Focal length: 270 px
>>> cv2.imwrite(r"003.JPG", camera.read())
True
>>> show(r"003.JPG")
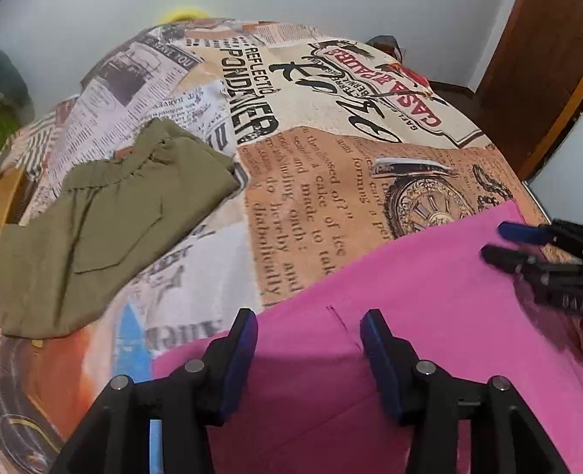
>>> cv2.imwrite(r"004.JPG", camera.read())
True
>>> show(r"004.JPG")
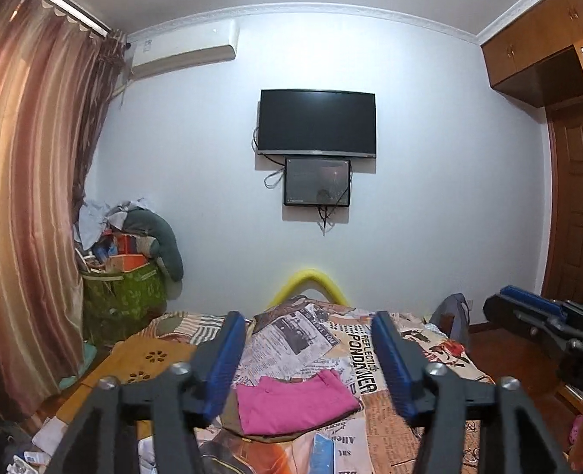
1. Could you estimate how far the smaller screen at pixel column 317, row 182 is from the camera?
Close to 1546 millimeters.
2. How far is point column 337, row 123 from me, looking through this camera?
Roughly 1505 millimeters from the viewpoint.
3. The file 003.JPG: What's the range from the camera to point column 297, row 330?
116 millimeters.
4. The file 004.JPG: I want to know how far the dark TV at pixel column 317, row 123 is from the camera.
Its depth is about 1511 millimeters.
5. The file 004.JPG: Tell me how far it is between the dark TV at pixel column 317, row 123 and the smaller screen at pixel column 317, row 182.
Estimated: 366 millimeters.
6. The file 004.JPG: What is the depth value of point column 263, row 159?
It's 1622 millimeters away.
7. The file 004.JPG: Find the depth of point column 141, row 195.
I'd estimate 1679 millimeters.
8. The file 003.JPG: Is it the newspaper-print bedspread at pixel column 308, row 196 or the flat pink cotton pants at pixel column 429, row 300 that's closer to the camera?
The flat pink cotton pants is closer to the camera.
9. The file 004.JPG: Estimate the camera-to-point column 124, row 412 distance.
About 63 millimeters from the camera.
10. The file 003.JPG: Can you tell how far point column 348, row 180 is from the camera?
I'd say 185 millimeters.
